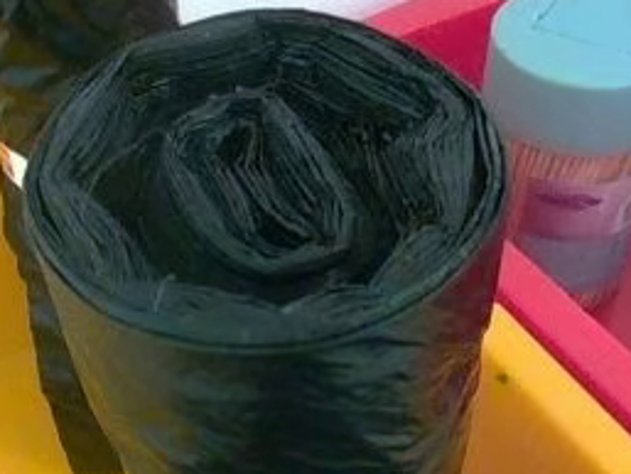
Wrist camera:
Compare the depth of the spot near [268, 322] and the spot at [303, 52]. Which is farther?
spot at [303, 52]
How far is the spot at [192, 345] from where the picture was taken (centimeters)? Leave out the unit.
8.4
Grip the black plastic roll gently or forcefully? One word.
gently
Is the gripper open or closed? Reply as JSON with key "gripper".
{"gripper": "not visible"}
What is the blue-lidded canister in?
a pink container
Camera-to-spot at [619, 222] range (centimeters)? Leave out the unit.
27.0
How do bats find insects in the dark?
Many bats use echolocation, making calls and listening for the echoes.
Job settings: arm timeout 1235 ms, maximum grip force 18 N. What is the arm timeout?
1235 ms
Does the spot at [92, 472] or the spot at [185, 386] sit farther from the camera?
spot at [92, 472]
